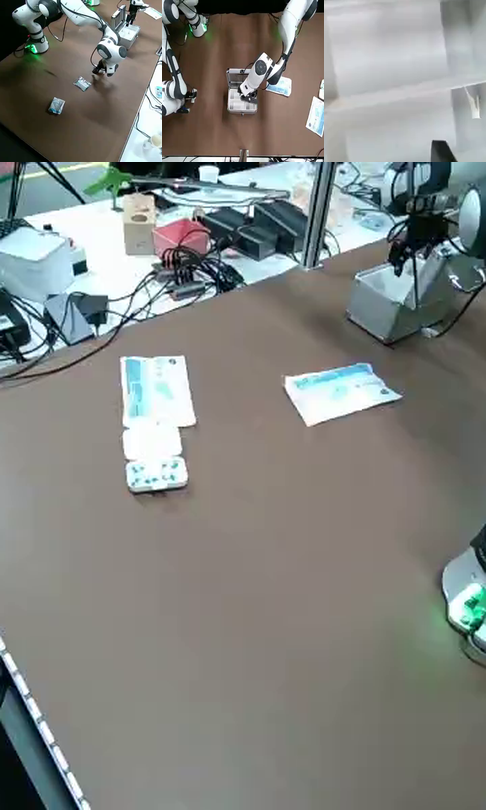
depth of the pale partition @ [348, 85]
Report lengths in millimetres. Reply in plain English.
Answer: Close to 215 millimetres.
What's the straight distance from the surface at [461, 56] over to the pale partition @ [348, 85] in millimetres? Reply in plain English.
Answer: Best guess: 95 millimetres.
Estimate the distance that separates the surface at [446, 120] and the surface at [406, 92]. Report lengths in millimetres. Reply in plain English.
Answer: About 46 millimetres apart.
Which sits further from the lens, the surface at [484, 91] or the surface at [368, 9]? Reply in plain English.
Answer: The surface at [484, 91] is further.
Who's farther from the camera here, the surface at [461, 56] or the surface at [351, 12]? Reply in plain English.
Answer: The surface at [461, 56] is more distant.
Is the surface at [343, 130] more than 100 millimetres from where the picture was taken? (Y/N)
Answer: Y
